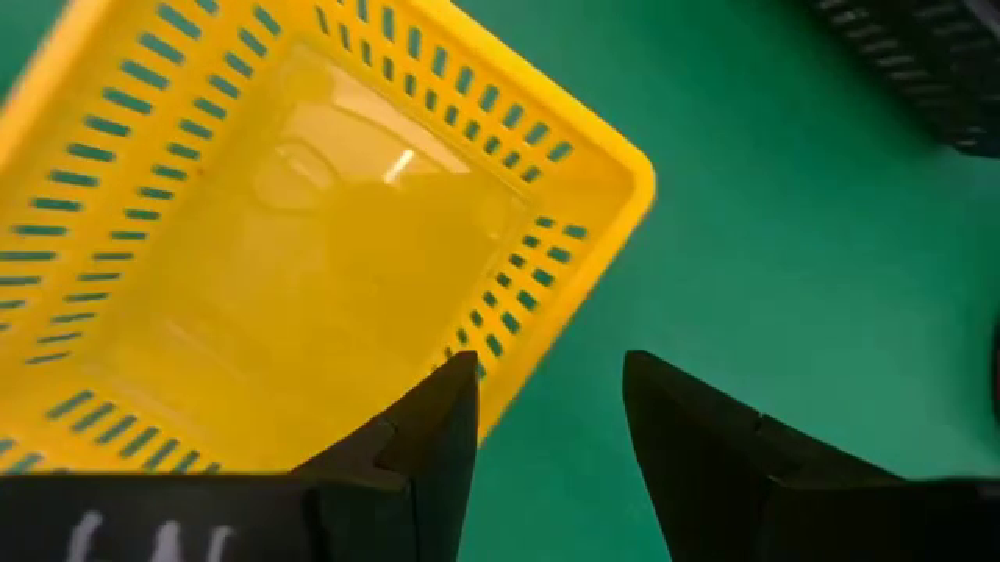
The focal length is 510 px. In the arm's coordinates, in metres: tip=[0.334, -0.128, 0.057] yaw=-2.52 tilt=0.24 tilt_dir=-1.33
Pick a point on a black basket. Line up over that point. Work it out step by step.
Black basket: pixel (925, 41)
Spot straight below the gripper: (545, 363)
Gap right in the picture ≈ 0.108 m
Gap up in the picture ≈ 0.082 m
Picture right, in the arm's axes = (cos(yaw), sin(yaw)) = (cos(-2.52), sin(-2.52)) = (-0.813, -0.582)
Picture up, in the arm's axes = (-sin(yaw), cos(yaw)) = (0.582, -0.813)
Move = gap right × picture right + gap up × picture up = 0.108 × (-0.813, -0.582) + 0.082 × (0.582, -0.813) = (-0.040, -0.130) m
Target = tip + move = (0.334, -0.128) + (-0.040, -0.130) = (0.294, -0.258) m
Length of the move = √((-0.040)² + (-0.130)²) = 0.136 m
Lined up before moving (within 0.02 m)? 0.136 ≥ 0.02, so no
